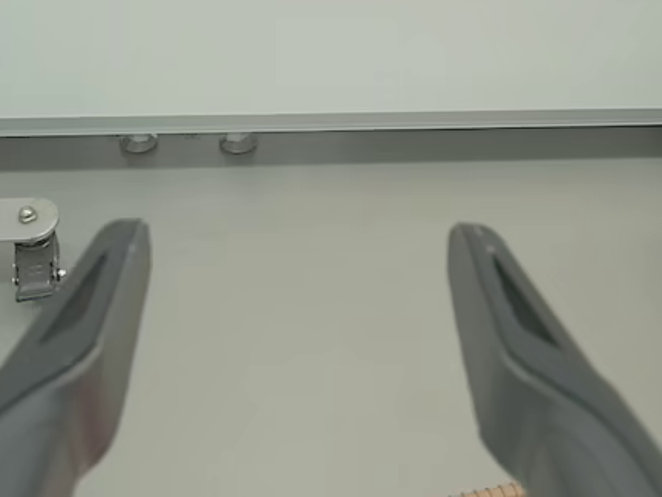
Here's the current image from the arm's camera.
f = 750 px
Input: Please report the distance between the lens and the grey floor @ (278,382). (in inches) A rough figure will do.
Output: Somewhere near 25in.
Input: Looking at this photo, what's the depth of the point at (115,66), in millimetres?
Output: About 685mm.
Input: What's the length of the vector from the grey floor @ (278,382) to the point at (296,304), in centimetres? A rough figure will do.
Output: About 9cm apart.
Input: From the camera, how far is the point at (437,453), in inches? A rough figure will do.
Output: Roughly 23in.
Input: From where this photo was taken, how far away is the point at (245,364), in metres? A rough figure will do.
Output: Looks like 0.64m.
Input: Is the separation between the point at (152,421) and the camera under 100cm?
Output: yes
